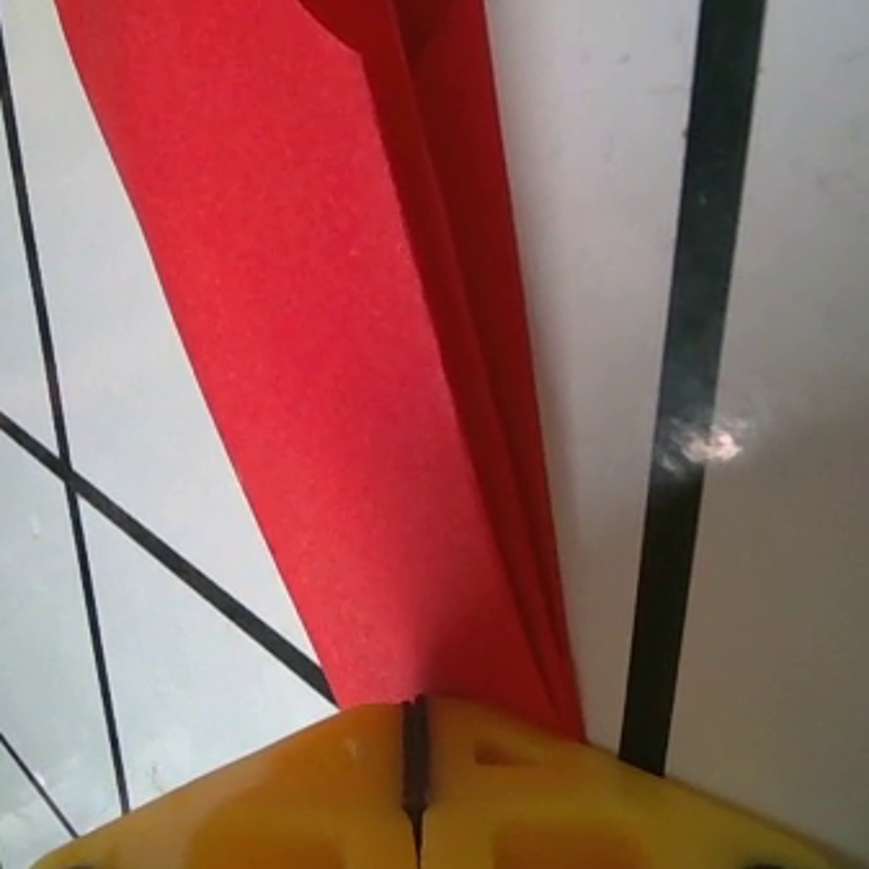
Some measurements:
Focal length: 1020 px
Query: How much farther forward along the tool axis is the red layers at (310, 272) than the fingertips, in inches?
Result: Roughly 0.3 inches.
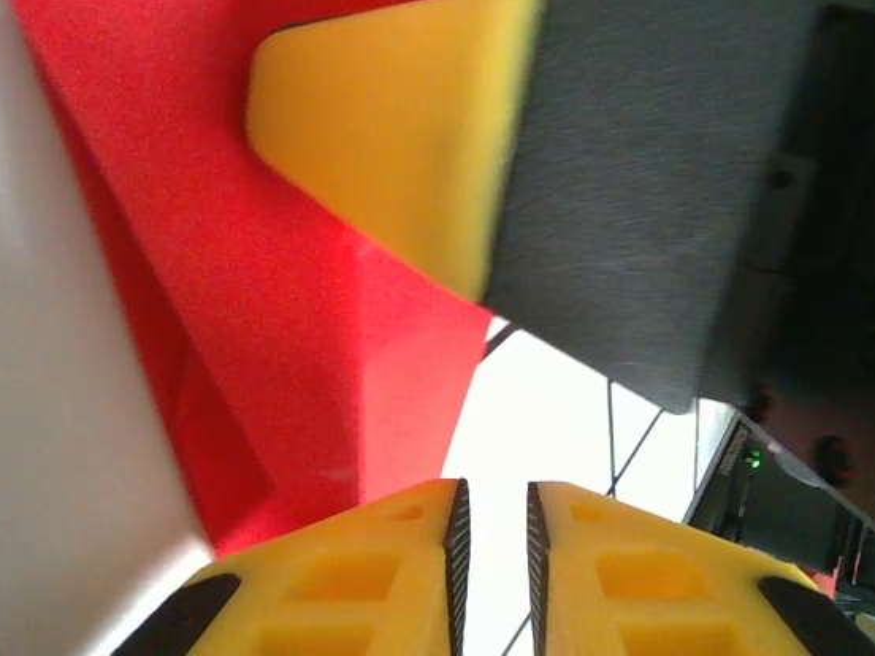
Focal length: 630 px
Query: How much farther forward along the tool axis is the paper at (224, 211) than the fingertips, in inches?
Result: Roughly 0.5 inches.
